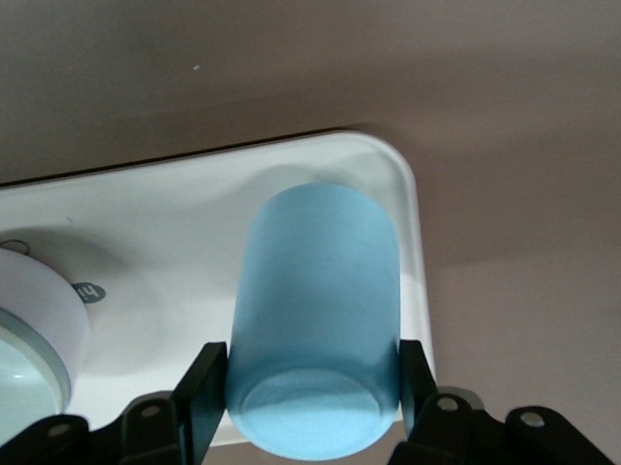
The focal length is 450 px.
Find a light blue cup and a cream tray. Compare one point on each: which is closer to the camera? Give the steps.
Light blue cup: at (315, 320), depth ~ 13.7 cm
Cream tray: at (414, 244), depth ~ 25.2 cm
Comparison: 13.7 < 25.2
Answer: light blue cup
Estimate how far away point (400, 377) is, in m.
0.14
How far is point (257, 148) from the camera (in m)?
0.23
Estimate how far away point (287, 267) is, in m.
0.16
